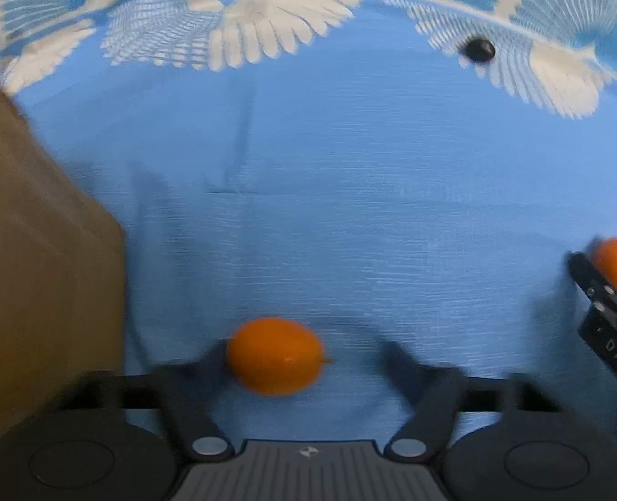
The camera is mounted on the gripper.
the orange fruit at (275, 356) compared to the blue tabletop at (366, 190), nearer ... orange fruit
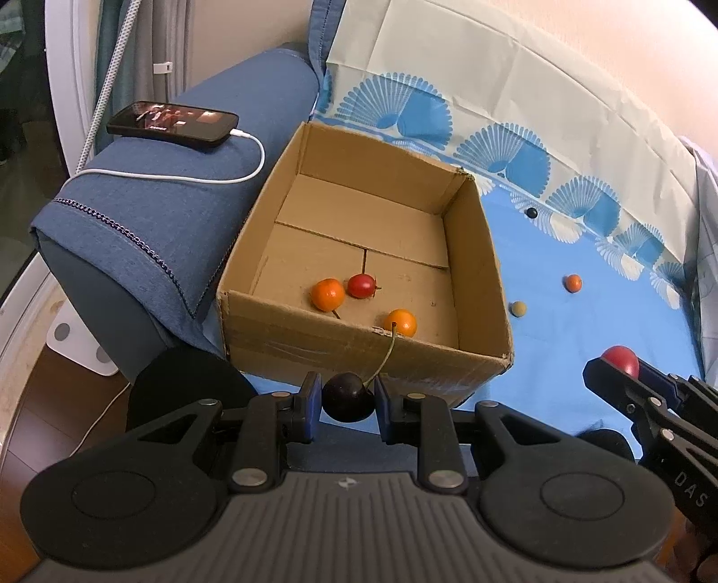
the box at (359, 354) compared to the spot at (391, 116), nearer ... box at (359, 354)
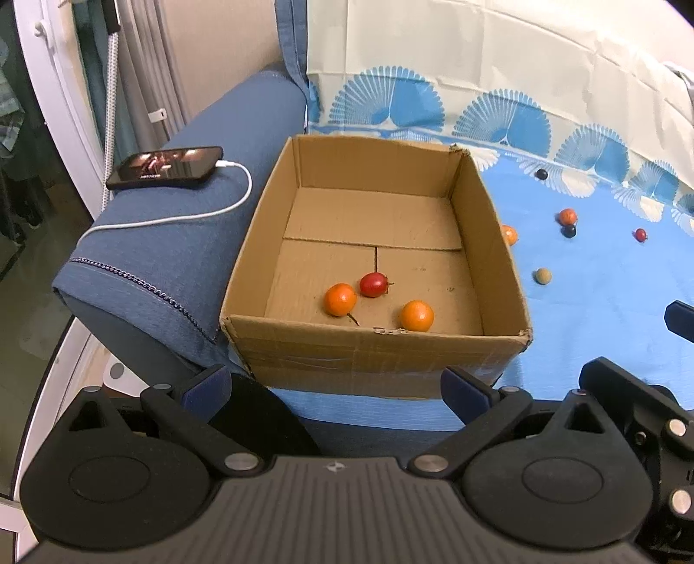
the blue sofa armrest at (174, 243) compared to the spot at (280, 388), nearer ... blue sofa armrest at (174, 243)
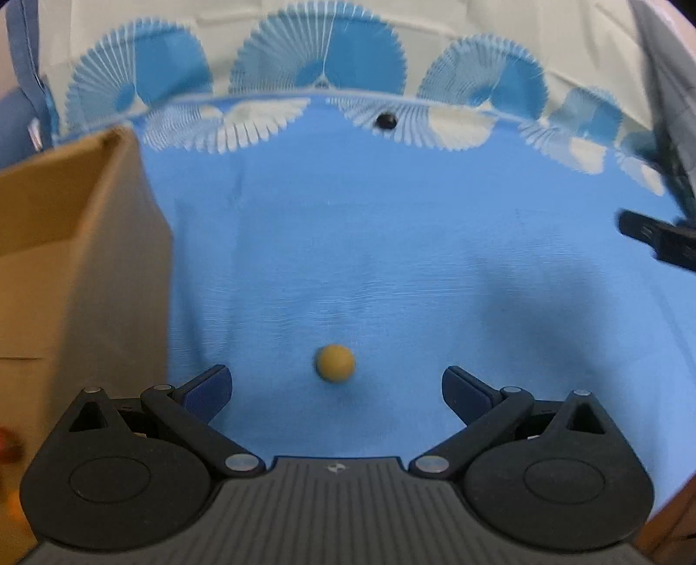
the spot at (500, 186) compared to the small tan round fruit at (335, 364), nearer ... small tan round fruit at (335, 364)
